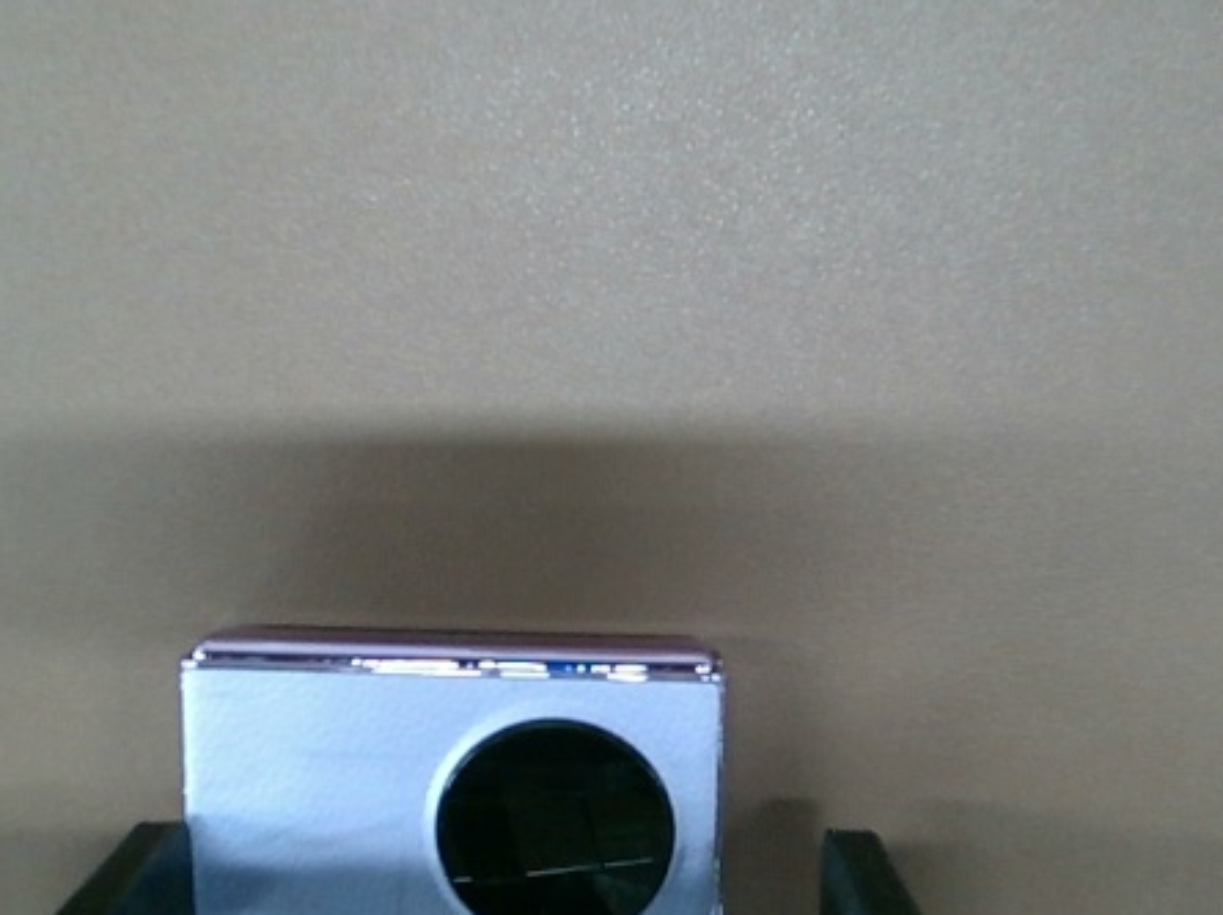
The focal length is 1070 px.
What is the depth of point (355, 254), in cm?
15.1
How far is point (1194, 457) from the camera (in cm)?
15.1
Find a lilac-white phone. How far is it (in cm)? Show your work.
Pixel: (454, 864)
Edges: (196, 861), (715, 861)
Span in pixels = 715 - 196 = 519 px
Real span ≈ 7.1 cm
Distance = focal length · real span / span in pixels = 1070 · 7.1 / 519 = 14.6 cm
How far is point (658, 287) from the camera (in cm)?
15.0
